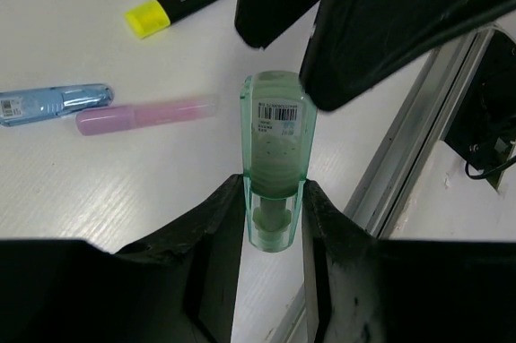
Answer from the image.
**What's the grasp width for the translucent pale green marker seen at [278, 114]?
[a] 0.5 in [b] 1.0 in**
[b] 1.0 in

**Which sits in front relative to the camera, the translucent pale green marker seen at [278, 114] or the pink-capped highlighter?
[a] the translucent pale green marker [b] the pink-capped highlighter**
[a] the translucent pale green marker

